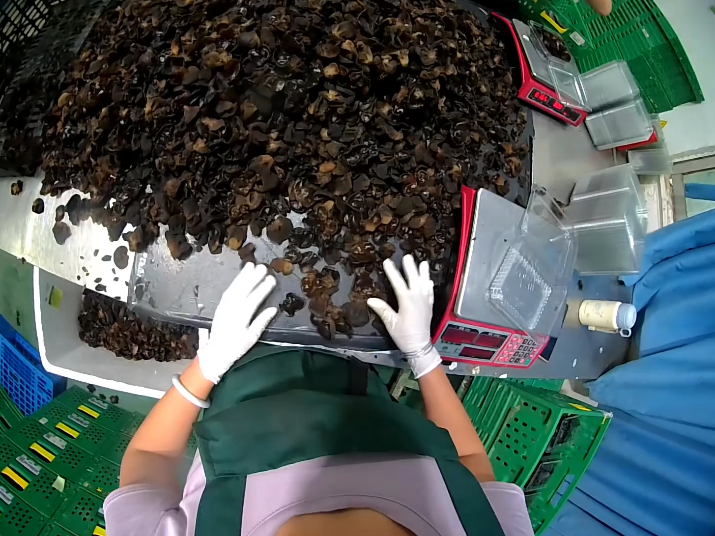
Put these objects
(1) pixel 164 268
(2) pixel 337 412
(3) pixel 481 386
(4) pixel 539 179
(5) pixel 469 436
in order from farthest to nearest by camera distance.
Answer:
(3) pixel 481 386 → (4) pixel 539 179 → (1) pixel 164 268 → (5) pixel 469 436 → (2) pixel 337 412

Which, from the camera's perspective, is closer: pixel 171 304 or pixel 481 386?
pixel 171 304

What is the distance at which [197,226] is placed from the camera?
1.413ft

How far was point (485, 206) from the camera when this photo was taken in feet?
1.558

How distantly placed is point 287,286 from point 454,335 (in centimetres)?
30.2

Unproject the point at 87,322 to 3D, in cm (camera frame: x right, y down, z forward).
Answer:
(-92.2, 19.4, 71.9)

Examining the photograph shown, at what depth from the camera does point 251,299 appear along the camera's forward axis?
1.413 ft

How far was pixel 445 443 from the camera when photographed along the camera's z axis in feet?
0.802

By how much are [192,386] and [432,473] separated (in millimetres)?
342

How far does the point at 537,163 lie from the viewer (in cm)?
65.4

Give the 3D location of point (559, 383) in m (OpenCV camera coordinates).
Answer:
(0.769, 0.430, 0.895)

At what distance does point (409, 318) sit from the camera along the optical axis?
464mm

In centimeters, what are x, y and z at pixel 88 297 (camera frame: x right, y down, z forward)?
(-93.8, 10.9, 74.7)

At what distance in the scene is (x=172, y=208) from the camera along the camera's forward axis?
414 mm

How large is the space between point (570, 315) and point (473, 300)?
1.596 ft

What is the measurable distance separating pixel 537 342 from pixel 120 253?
83.4cm

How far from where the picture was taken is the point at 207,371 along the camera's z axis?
0.384 m

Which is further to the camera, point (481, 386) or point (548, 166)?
point (481, 386)

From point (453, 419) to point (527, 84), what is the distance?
0.785 meters

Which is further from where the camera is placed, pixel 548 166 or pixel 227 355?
pixel 548 166

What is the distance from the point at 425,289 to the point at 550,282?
269 mm

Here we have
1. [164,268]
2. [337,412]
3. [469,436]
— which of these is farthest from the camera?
[164,268]

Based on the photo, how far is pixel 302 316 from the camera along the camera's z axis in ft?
1.631
